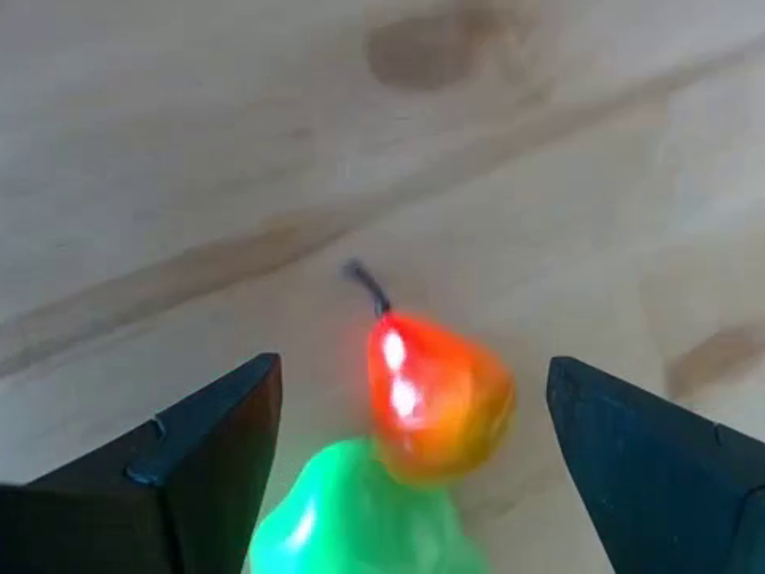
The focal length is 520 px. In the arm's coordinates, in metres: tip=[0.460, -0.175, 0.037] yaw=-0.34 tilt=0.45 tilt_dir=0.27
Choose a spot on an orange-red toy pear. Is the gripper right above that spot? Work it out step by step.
Orange-red toy pear: pixel (442, 381)
Going straight down, the gripper lands at: (412, 381)
Error right in the picture ≈ 0.002 m
Error up in the picture ≈ 0.002 m
Picture right, in the arm's axes = (cos(yaw), sin(yaw)) = (cos(-0.34), sin(-0.34)) = (0.943, -0.333)
Picture up, in the arm's axes = (-sin(yaw), cos(yaw)) = (0.333, 0.943)
Move = error right * picture right + error up * picture up = 0.002 * (0.943, -0.333) + 0.002 * (0.333, 0.943) = (0.003, 0.001) m
Target = tip + move = (0.460, -0.175) + (0.003, 0.001) = (0.463, -0.174) m
Length of the move = sqrt(0.003^2 + 0.001^2) = 0.003 m
Lined up (within 0.02 m)? 0.003 < 0.02, so yes
